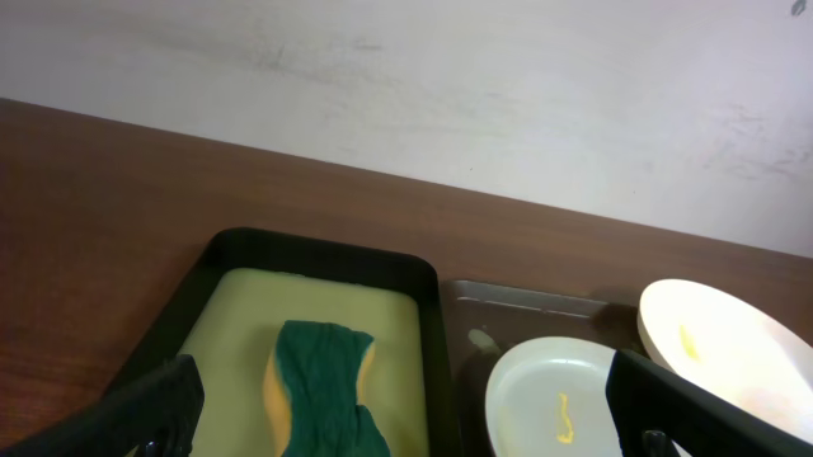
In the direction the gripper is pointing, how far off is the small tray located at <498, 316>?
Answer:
roughly 24 centimetres
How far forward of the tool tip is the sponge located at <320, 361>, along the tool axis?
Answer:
roughly 13 centimetres
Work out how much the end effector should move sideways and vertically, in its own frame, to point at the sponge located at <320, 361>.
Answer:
left 5 centimetres, then down 12 centimetres
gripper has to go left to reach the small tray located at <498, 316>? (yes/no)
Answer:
no
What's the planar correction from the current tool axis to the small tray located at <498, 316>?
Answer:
right 9 centimetres, then down 17 centimetres
